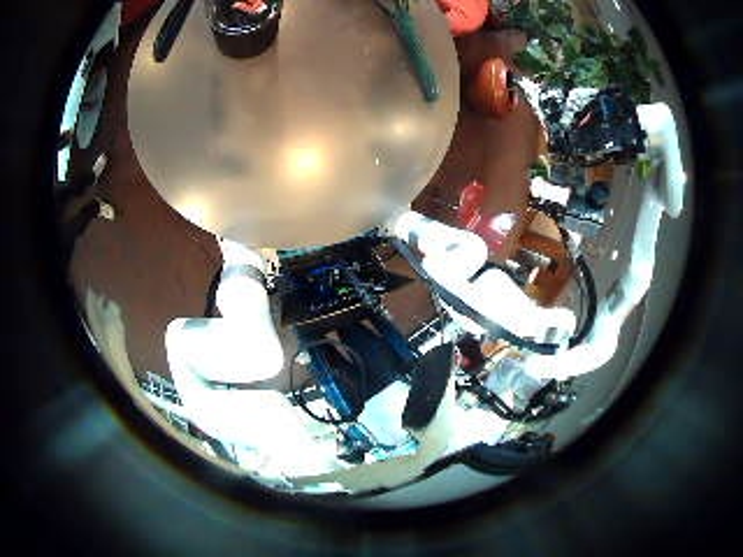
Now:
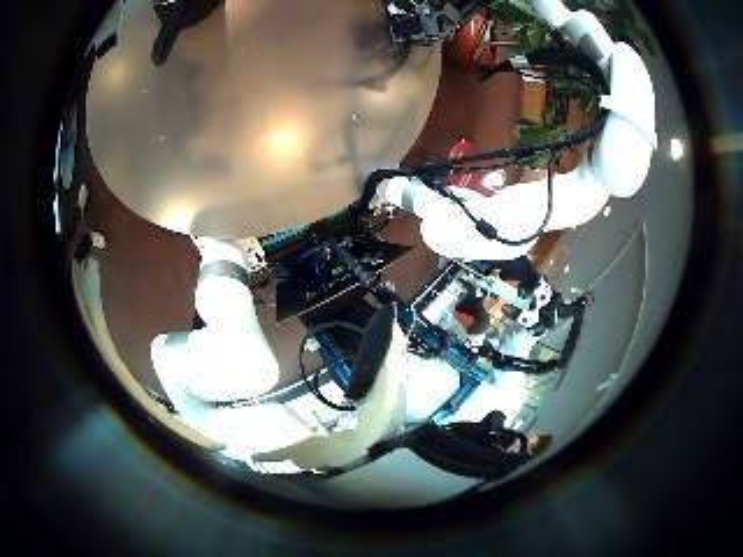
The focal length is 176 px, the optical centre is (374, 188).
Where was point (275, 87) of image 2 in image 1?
[316, 125]
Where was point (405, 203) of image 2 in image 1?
[411, 238]
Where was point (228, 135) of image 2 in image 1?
[271, 159]
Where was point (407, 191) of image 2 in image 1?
[414, 229]
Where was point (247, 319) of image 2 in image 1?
[265, 319]
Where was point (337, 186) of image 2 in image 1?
[356, 216]
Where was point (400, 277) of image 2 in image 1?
[399, 308]
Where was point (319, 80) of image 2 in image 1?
[352, 124]
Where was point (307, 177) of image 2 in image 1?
[330, 202]
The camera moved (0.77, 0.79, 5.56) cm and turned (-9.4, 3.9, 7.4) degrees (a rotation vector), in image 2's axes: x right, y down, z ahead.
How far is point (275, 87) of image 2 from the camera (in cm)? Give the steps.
Match in image 1: (316, 125)
Lens distortion: too large to triangulate
Depth by eye: about 23.6 cm
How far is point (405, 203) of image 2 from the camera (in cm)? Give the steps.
Match in image 1: (411, 238)
Lens distortion: small
Corrected for the turn = (411, 238) rotated by (9.4, -3.9, -7.4) degrees = (402, 203)
Shift in x = 402 - 405 = -3 px, too small to triangulate
Depth by eye: about 43.5 cm
